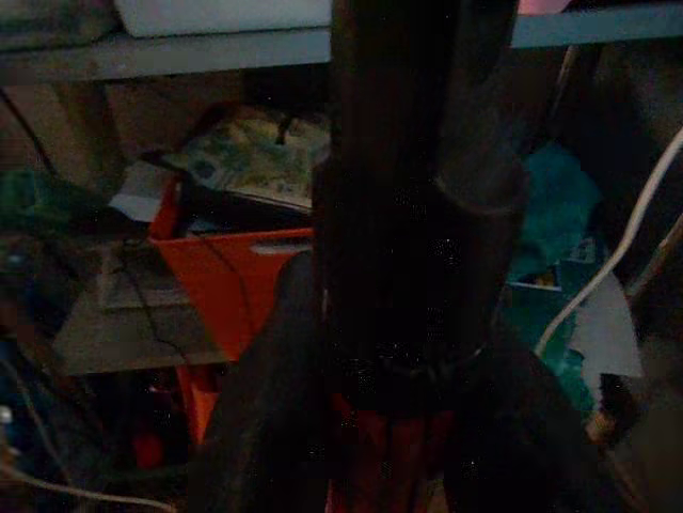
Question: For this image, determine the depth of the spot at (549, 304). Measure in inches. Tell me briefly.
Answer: Looking through the camera, the spot at (549, 304) is about 21.8 inches away.

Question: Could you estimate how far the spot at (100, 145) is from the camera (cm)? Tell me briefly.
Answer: The distance between the lens and the spot at (100, 145) is 61.9 centimeters.

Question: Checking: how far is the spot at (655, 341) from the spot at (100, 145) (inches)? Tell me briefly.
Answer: Between the spot at (655, 341) and the spot at (100, 145), the distance is 33.4 inches.

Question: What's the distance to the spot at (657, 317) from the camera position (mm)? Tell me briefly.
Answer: In this image, the depth of the spot at (657, 317) is roughly 618 millimeters.

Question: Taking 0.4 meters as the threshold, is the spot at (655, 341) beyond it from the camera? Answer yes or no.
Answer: yes

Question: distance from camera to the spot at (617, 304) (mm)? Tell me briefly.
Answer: Seen from the camera, the spot at (617, 304) lies at a depth of 563 millimeters.

